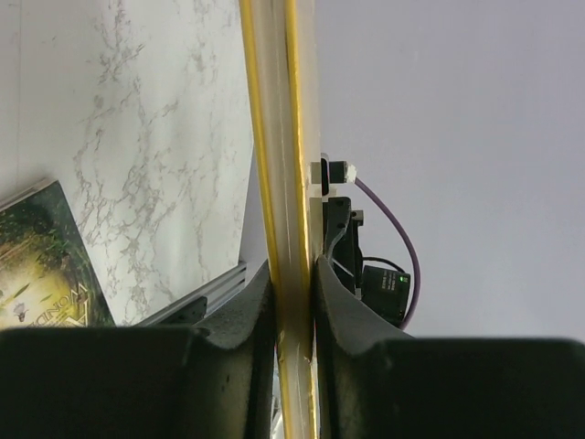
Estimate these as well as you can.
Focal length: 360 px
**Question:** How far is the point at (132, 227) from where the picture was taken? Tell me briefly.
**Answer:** Its depth is about 44.4 cm.

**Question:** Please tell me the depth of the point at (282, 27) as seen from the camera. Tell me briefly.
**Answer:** It's 8.8 cm away.

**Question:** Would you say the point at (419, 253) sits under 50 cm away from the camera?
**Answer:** No.

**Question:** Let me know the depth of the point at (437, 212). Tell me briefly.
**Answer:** Estimated at 75.1 cm.

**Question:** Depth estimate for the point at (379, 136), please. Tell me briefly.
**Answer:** Estimated at 75.6 cm.

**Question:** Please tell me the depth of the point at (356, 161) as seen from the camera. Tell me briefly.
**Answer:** 77.3 cm from the camera.

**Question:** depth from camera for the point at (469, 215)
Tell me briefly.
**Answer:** Close to 73.7 cm.

